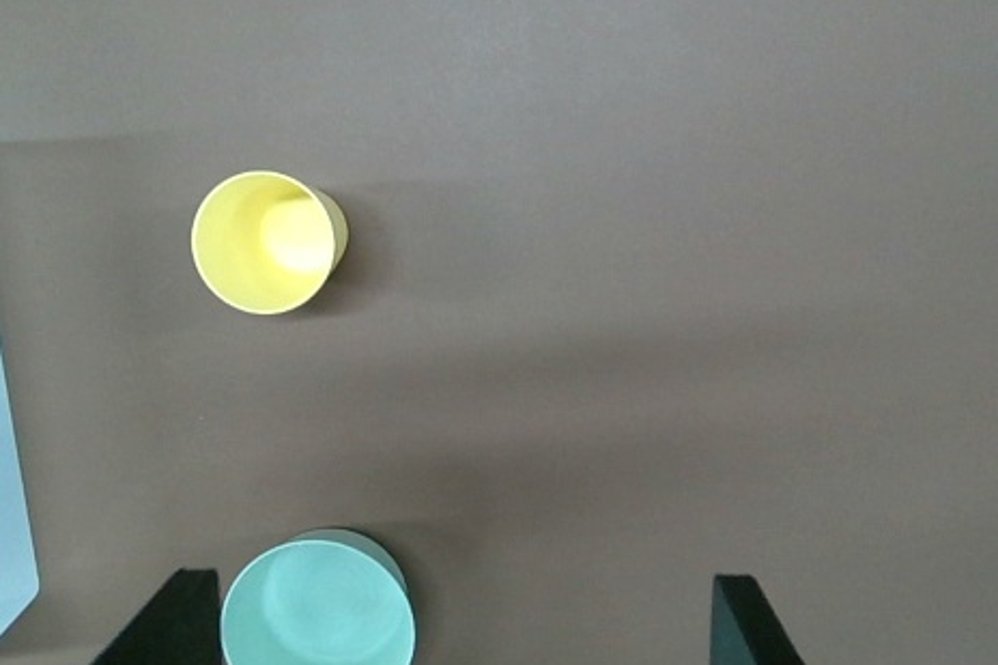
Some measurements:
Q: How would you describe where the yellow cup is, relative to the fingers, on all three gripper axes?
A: Left 14.4 cm; up 5.4 cm; forward 34.9 cm.
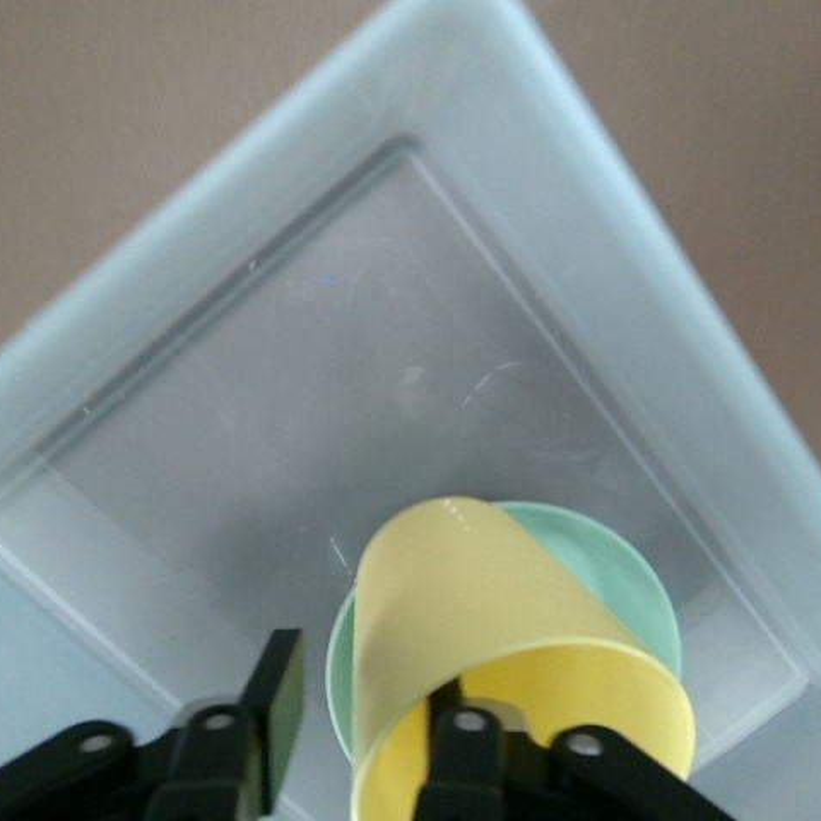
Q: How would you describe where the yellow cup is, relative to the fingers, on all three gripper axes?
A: Right 2.5 cm; up 1.9 cm; back 0.2 cm.
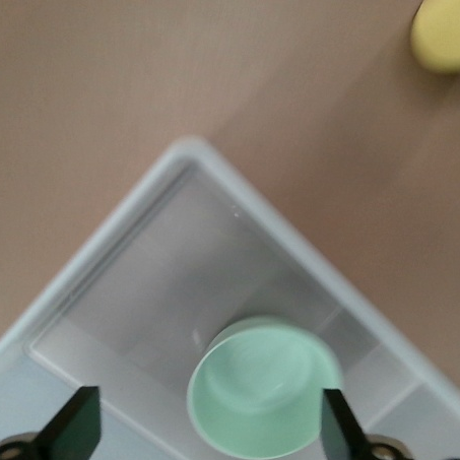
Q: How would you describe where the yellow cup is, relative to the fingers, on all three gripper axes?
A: Right 14.6 cm; up 18.6 cm; forward 9.2 cm.
